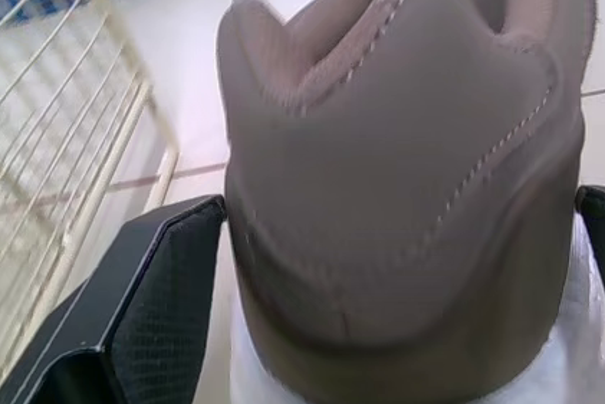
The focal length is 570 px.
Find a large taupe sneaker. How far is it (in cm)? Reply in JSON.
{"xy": [423, 98], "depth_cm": 7.8}
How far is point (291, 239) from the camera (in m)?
0.082
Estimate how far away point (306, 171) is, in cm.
8.1
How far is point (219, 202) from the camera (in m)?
0.099
